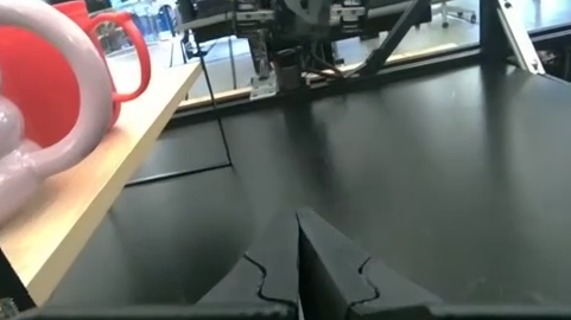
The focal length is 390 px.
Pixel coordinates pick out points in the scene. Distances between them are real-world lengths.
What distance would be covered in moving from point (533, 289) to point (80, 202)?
0.287 m

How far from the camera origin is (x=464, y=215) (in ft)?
1.138

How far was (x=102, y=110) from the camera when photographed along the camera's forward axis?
0.574 ft

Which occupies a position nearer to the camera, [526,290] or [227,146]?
[526,290]

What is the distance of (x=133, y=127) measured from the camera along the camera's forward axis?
285 millimetres

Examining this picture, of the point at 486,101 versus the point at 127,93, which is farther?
the point at 486,101

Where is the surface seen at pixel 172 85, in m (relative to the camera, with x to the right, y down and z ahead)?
(-0.120, -0.079, 0.401)

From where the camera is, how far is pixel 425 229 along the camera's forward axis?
34.0 cm

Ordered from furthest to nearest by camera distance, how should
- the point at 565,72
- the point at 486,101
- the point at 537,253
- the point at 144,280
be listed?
1. the point at 565,72
2. the point at 486,101
3. the point at 144,280
4. the point at 537,253

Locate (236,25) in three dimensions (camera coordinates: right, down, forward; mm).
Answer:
(-67, -182, 517)

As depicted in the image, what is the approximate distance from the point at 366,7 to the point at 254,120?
26.2cm

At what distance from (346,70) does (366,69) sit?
42mm

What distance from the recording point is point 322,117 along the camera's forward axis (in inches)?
24.56

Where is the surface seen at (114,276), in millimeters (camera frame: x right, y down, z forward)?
(-169, 116, 368)

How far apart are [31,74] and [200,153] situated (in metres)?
0.396

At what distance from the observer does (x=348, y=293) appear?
2.47 inches

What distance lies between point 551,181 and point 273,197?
269mm

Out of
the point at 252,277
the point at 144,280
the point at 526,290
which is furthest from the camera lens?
the point at 144,280

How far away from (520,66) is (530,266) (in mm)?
469

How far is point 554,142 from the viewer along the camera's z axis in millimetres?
420

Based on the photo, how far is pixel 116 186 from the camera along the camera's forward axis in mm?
211

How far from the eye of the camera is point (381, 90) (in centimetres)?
67.9

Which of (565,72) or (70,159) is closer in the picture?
(70,159)
